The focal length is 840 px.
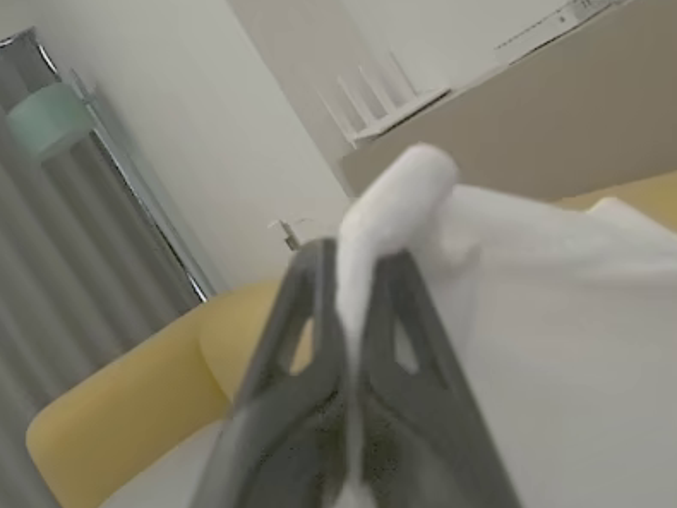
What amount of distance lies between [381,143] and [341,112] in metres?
0.261

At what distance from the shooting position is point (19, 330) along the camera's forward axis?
356.6 cm

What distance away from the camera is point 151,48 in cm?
255.6

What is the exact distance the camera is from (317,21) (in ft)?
6.598

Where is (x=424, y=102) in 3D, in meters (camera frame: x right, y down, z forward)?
(0.201, -0.358, 1.947)

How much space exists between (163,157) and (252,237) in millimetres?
590

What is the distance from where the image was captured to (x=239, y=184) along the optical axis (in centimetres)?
258.1

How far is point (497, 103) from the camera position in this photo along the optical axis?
137.3 centimetres

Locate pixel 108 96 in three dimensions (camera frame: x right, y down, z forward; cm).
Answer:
(-90.4, -62.2, 326.8)

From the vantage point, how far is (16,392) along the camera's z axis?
3536 mm

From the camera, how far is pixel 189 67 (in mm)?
2388

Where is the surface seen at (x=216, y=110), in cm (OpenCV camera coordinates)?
(-35.3, -41.9, 241.6)

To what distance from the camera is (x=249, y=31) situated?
1.957m

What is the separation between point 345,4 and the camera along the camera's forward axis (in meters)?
2.045
